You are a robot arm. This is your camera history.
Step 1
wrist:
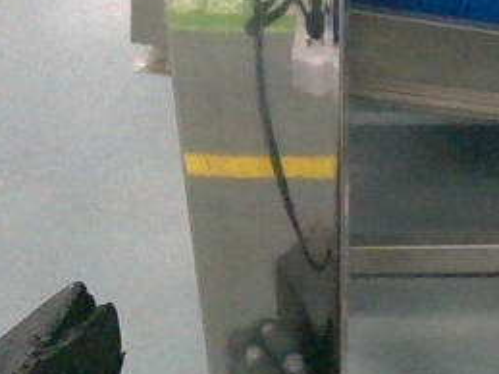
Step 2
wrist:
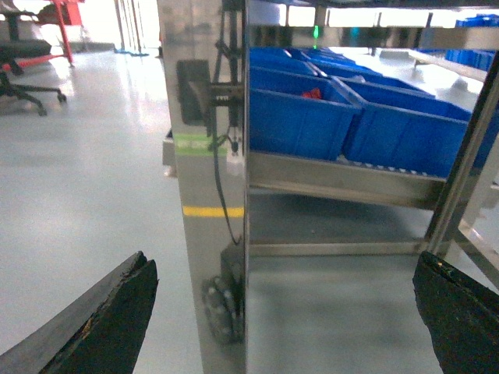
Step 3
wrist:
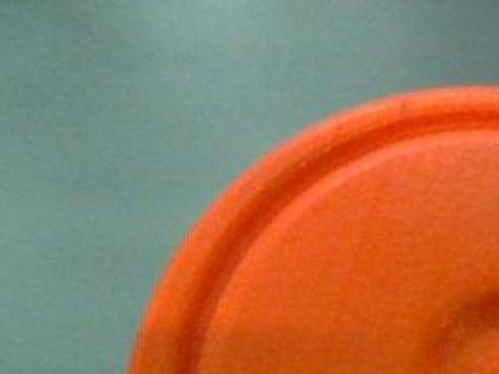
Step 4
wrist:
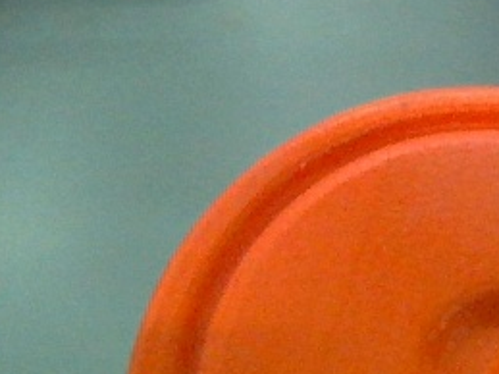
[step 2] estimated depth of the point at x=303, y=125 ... 32.7 inches.
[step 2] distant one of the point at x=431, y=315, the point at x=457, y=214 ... The point at x=457, y=214.
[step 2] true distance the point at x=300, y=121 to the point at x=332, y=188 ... 8.2 inches.
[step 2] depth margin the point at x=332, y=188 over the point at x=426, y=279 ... 31.0 inches.
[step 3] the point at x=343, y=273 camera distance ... 3.1 inches.
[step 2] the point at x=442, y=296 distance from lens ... 3.4 inches.
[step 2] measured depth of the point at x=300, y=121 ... 32.4 inches.
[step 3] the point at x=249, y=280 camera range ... 3.2 inches.
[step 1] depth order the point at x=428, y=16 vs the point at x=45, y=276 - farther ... The point at x=45, y=276.
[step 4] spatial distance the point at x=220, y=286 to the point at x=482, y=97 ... 1.4 inches.
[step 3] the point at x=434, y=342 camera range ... 3.1 inches.
